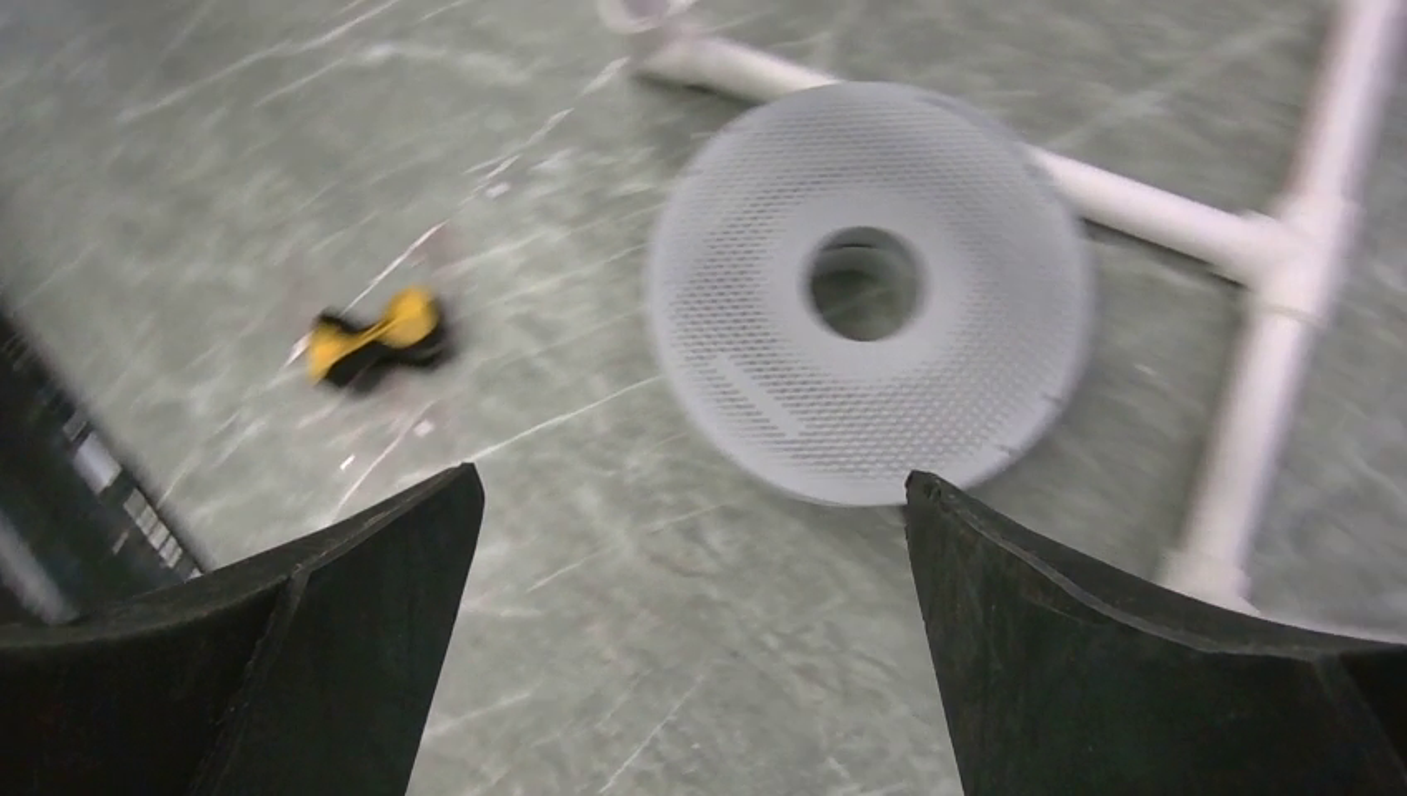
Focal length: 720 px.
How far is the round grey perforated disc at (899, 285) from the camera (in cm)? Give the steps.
Real span ≈ 19.8 cm
Edges: (657, 347), (1083, 238)
Span in pixels = √((1083 - 657)² + (347 - 238)²) = 440 px
Distance from the camera = focal length · real span / span in pixels = 720 · 19.8 / 440 = 32.4 cm
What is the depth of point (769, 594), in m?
0.37
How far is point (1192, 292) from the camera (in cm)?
38.3
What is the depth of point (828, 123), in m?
0.34
